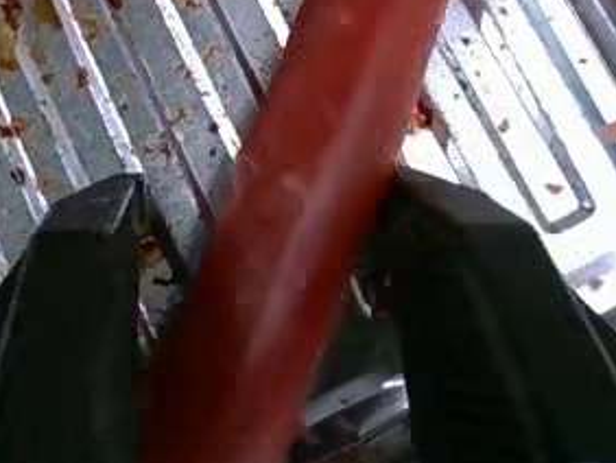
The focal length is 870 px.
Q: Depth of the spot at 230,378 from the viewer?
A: I'd say 95 mm.
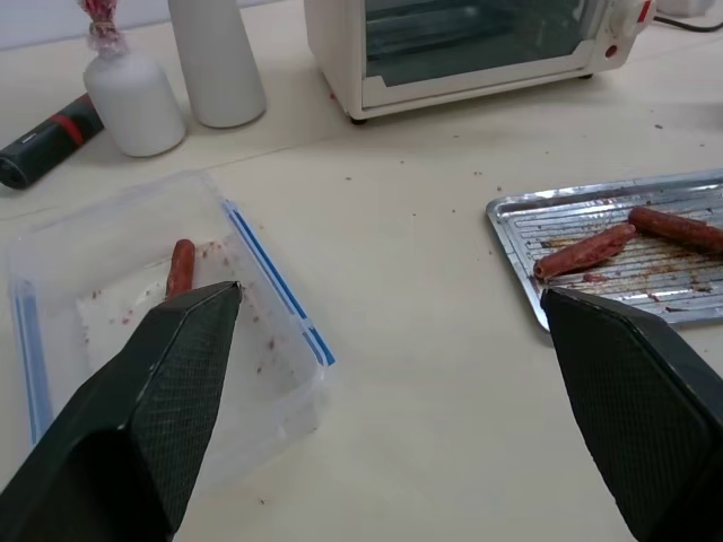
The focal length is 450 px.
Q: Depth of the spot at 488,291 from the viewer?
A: I'd say 319 mm.
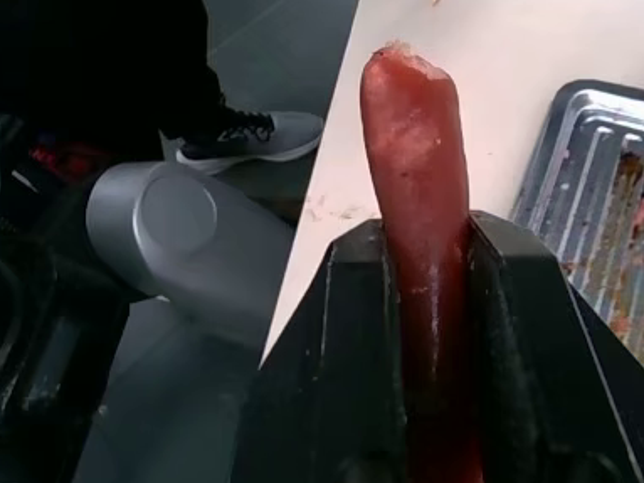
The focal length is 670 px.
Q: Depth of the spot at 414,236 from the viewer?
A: I'd say 83 mm.
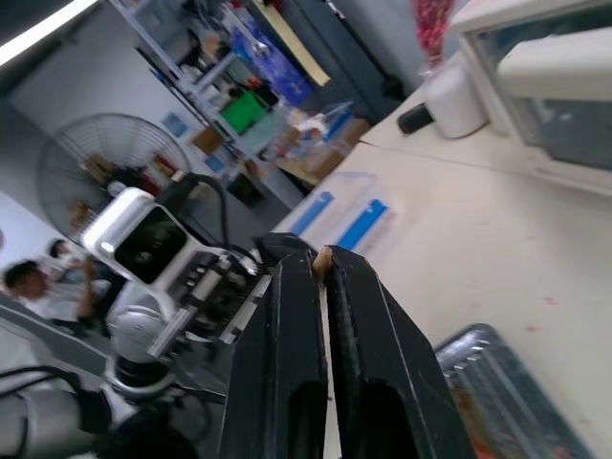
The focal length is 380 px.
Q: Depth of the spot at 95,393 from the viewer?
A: I'd say 360 mm.
